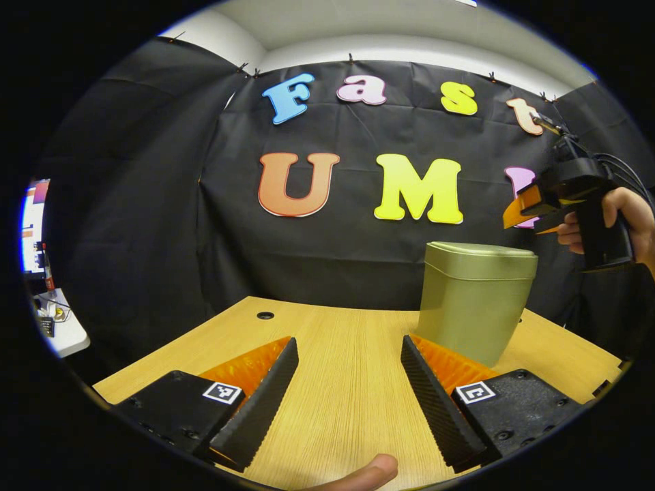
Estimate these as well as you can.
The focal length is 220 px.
- Can you tell how far the olive-green garbage bin at [473, 307] is from the camera?
- 10.1 inches.
- How much distance separates the camera from pixel [237, 325]?
- Roughly 18.7 inches from the viewpoint.
- Now determine: pixel [196, 118] or the wooden table at [343, 368], which is farther from the camera?
- Pixel [196, 118], by depth.
